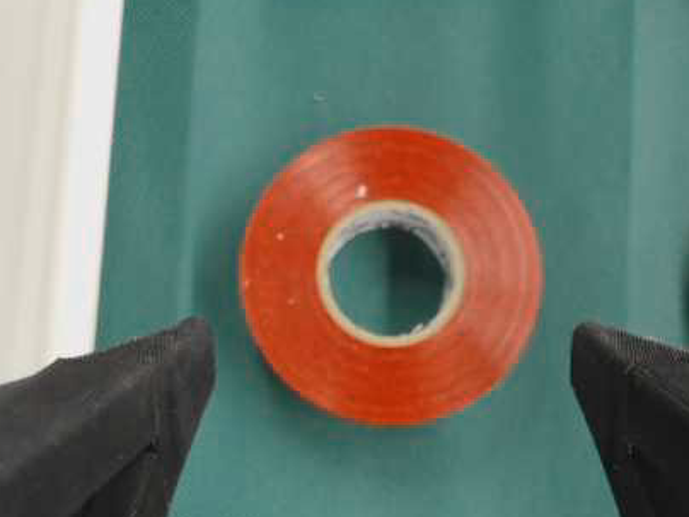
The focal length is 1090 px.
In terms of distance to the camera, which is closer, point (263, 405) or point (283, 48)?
point (263, 405)

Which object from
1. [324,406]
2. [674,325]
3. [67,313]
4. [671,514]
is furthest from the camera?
[674,325]

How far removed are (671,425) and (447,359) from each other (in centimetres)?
14.4

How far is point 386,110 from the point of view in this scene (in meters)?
0.295

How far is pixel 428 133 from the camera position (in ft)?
0.901

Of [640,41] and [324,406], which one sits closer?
[324,406]

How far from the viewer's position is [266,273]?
0.265 m

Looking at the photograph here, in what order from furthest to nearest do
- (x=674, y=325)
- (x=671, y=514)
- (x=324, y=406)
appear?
(x=674, y=325) > (x=324, y=406) > (x=671, y=514)

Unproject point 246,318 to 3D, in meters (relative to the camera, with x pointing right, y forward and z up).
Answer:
(-0.024, 0.263, -0.014)

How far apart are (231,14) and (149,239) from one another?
6.6 centimetres

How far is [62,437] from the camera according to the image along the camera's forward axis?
0.371ft

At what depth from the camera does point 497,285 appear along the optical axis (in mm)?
268

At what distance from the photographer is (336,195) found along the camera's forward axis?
0.271 m

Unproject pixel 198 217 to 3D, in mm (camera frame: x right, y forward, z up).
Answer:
(-38, 285, 11)

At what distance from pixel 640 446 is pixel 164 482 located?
64 mm

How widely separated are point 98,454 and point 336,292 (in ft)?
0.532

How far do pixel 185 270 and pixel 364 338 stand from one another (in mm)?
52

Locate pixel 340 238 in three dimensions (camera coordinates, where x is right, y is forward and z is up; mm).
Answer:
(-1, 275, 5)

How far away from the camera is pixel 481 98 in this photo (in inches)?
11.69

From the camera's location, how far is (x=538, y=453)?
0.277m

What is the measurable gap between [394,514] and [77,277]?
100 millimetres

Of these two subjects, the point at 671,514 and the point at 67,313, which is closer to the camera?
the point at 671,514

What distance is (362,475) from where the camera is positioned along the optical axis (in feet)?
0.896
